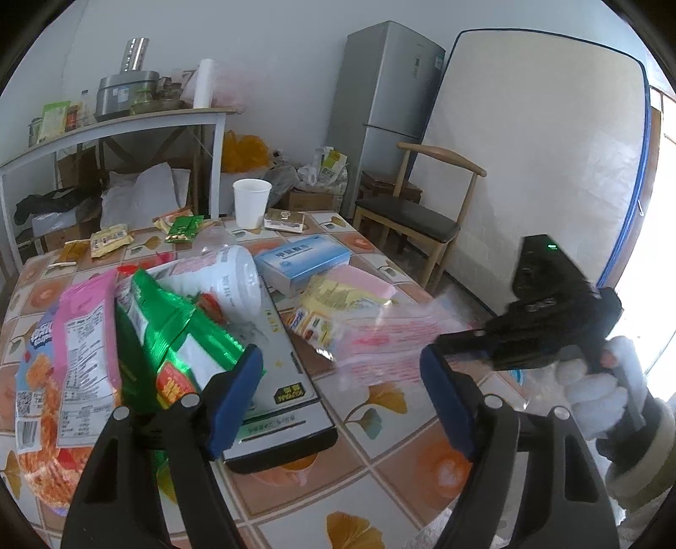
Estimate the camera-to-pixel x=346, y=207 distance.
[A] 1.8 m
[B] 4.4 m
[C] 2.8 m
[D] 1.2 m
[A] 1.8 m
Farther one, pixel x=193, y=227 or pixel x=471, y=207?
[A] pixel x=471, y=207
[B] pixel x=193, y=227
[A] pixel x=471, y=207
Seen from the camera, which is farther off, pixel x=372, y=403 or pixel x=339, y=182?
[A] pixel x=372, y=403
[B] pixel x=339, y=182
[B] pixel x=339, y=182
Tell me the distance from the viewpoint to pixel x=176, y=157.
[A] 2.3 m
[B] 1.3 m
[B] 1.3 m
